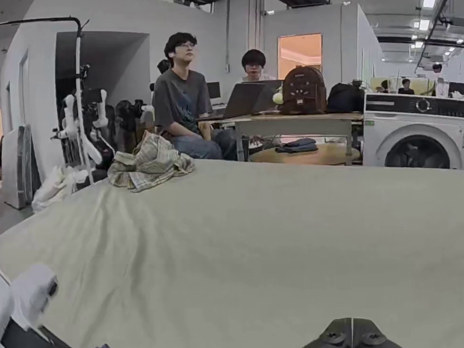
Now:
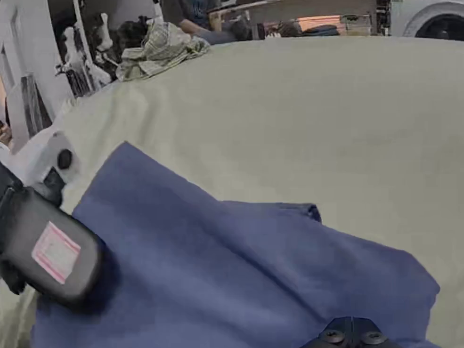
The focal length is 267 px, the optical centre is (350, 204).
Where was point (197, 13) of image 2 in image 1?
[186, 116]
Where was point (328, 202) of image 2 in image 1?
out of view
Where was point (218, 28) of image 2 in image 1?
[207, 137]
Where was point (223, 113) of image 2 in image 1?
[204, 274]
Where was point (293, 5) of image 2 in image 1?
[275, 123]
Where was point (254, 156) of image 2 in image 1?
[229, 333]
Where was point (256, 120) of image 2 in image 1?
[232, 290]
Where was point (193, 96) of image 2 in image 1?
[178, 239]
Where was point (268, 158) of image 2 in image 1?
[241, 338]
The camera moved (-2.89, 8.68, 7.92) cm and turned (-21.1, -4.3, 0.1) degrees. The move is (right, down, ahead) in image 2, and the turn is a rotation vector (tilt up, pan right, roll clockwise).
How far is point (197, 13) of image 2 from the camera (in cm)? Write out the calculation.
In image 1: (186, 116)
Lens distortion: too large to triangulate
Depth by eye ≈ 128.1 cm
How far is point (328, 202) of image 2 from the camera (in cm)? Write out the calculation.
In image 1: out of view, so can't triangulate
Depth by eye ≈ 19.2 cm
